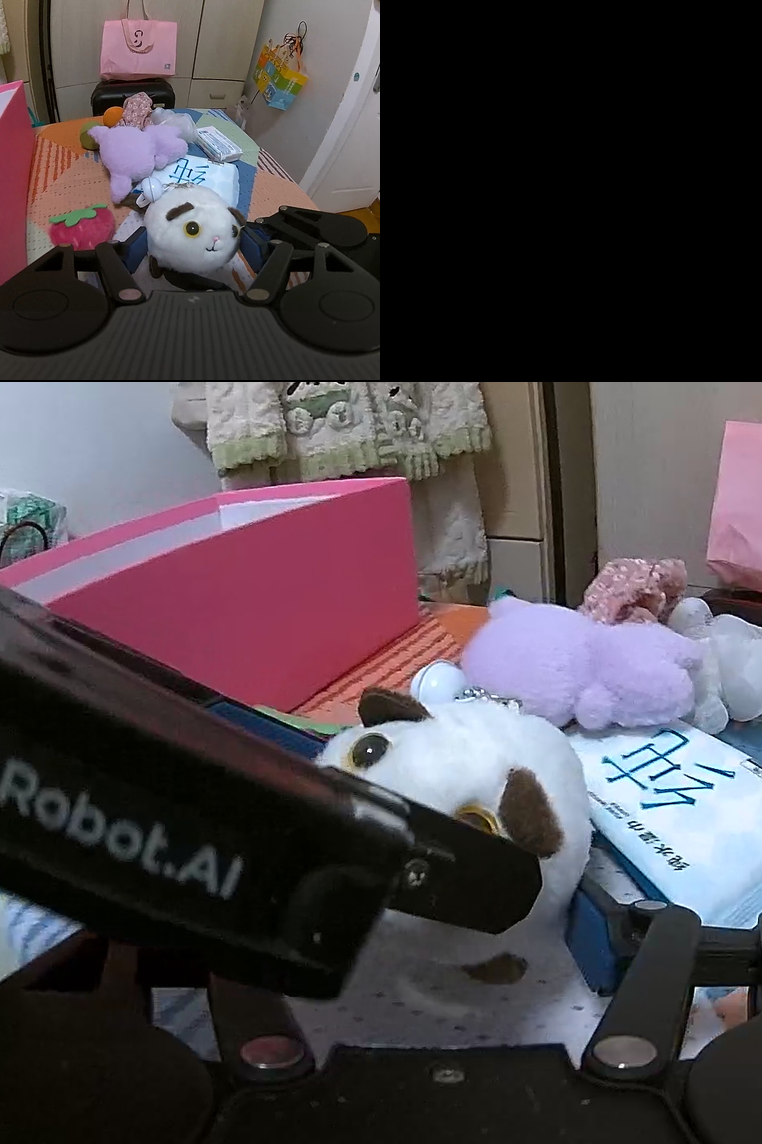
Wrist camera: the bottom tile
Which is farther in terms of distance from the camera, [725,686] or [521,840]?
[725,686]

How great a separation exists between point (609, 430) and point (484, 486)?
37.1cm

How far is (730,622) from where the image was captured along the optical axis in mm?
243

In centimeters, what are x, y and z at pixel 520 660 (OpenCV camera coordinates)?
(5.4, -4.0, 22.9)

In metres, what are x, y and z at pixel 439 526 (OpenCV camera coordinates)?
(0.117, -0.504, 1.200)

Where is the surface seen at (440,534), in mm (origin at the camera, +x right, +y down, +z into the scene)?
(122, -488, 1207)

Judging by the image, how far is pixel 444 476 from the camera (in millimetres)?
1134

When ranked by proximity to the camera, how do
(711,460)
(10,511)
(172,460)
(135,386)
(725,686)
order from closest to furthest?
(725,686), (711,460), (10,511), (135,386), (172,460)

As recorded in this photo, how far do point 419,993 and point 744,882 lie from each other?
101 mm

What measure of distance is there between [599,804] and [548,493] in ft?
2.46

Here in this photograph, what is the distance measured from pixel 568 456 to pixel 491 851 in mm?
1264

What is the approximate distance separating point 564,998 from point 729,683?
162 millimetres

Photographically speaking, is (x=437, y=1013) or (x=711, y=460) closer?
(x=437, y=1013)

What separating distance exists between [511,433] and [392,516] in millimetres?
912

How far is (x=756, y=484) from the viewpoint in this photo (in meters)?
0.67

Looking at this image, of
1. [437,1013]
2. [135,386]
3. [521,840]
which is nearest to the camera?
[521,840]

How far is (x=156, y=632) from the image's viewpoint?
0.24 m

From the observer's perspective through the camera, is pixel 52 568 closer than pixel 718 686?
No

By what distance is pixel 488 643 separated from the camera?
24.3 centimetres

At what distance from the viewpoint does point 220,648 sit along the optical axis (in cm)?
27.6

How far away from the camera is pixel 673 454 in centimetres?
80.9

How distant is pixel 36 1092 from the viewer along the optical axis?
4.6 centimetres

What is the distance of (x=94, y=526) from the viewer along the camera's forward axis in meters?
1.26
